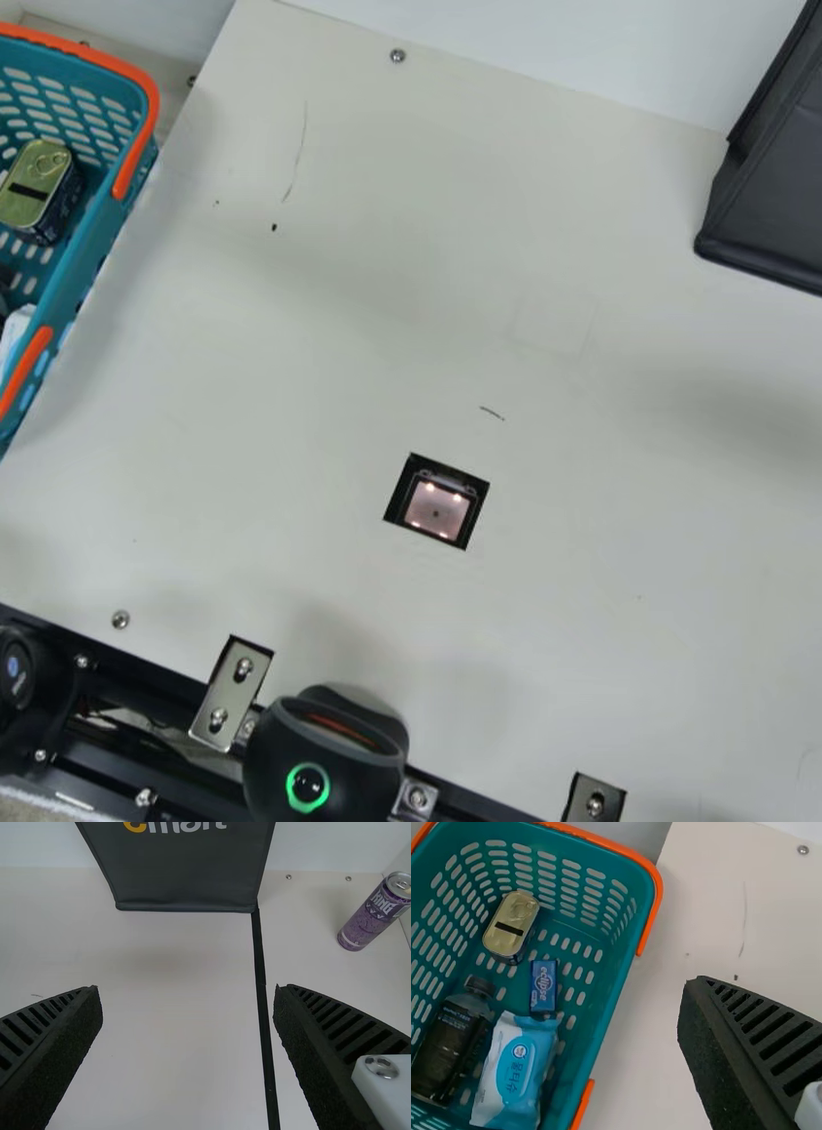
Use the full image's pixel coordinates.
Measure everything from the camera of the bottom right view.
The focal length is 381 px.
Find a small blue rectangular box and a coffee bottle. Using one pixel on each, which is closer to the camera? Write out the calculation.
Small blue rectangular box: at (542, 985), depth: about 53.2 cm
Coffee bottle: at (448, 1048), depth: about 45.7 cm
Comparison: 45.7 < 53.2
Closer to the camera: coffee bottle
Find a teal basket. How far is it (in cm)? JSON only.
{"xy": [603, 1019], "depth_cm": 33.7}
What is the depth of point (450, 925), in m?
0.497
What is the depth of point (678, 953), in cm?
42.9
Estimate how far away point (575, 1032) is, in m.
0.527
